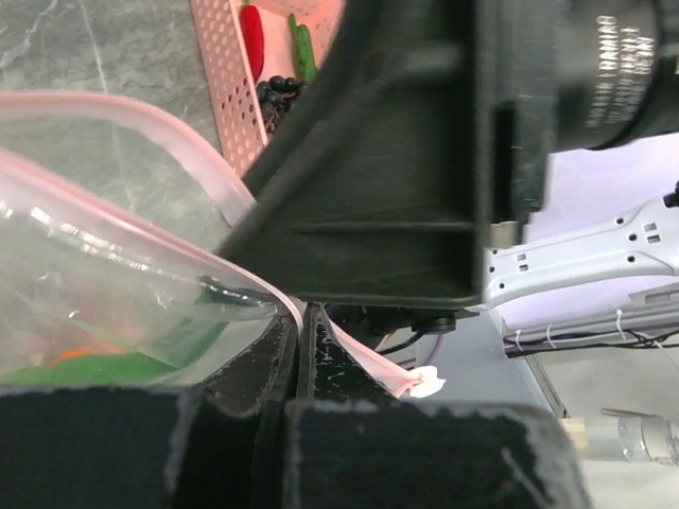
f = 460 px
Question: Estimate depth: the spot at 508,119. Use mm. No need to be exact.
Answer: 114 millimetres

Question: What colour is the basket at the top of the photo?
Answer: Pink

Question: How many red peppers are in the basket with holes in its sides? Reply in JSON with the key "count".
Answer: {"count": 1}

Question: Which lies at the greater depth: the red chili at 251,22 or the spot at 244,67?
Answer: The red chili at 251,22

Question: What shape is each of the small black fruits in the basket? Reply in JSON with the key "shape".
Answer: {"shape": "round"}

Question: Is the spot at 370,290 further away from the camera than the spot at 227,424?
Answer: Yep

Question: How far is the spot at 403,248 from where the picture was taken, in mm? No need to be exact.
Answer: 125 millimetres

